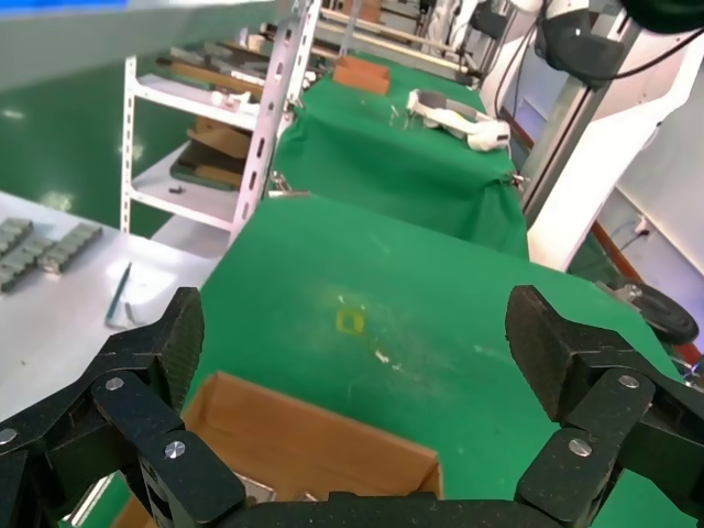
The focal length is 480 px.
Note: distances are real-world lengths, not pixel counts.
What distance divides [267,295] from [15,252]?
1.189 ft

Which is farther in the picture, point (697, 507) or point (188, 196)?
point (188, 196)

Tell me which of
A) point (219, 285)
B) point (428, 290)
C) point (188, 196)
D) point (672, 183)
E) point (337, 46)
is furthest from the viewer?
point (672, 183)

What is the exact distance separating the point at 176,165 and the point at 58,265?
1.129m

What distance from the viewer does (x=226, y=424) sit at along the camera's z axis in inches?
14.12

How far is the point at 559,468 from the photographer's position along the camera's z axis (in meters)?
0.083

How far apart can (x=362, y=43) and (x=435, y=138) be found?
1277mm

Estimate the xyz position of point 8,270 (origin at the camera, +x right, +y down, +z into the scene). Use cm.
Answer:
(-43.0, 0.7, 56.6)

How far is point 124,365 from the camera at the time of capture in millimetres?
110

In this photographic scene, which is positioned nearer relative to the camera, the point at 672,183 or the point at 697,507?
the point at 697,507

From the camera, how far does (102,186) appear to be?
81.48 inches

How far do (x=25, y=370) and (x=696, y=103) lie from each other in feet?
11.287

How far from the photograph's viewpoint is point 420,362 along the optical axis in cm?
50.7

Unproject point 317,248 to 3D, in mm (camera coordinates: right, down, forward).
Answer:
(-47, -21, 637)

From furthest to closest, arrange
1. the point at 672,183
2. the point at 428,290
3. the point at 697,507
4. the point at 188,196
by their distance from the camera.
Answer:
1. the point at 672,183
2. the point at 188,196
3. the point at 428,290
4. the point at 697,507

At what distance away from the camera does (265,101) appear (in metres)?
0.608

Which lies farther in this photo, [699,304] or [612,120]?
[699,304]

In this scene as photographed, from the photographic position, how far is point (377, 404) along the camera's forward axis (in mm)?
442

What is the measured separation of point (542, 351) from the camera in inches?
5.44

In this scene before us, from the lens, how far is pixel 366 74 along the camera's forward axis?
1.553 meters

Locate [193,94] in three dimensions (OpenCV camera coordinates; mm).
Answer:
(-468, -499, 1377)

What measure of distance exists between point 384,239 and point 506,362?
0.253 metres

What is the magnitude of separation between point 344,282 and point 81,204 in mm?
1761
